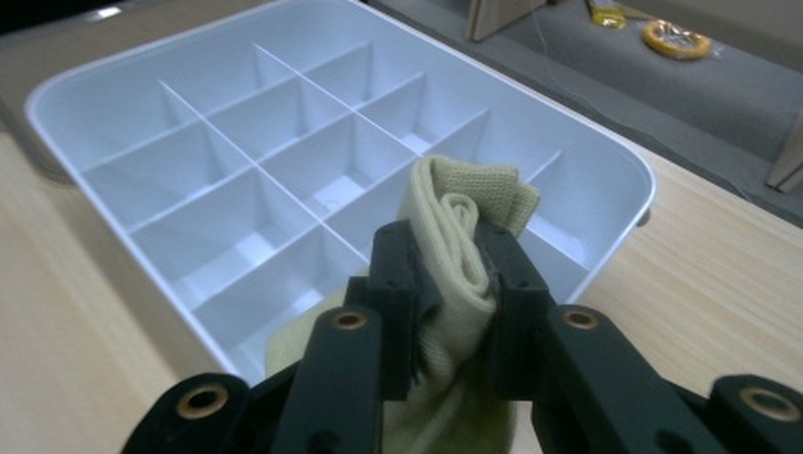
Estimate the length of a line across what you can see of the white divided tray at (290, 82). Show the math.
Real size ~ 26.4 cm
Edges: (114, 230), (575, 114)
Size in pixels = sqrt((575 - 114)**2 + (230 - 114)**2) = 475 px
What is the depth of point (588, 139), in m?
0.259
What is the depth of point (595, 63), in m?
1.866
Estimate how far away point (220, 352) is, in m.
0.157
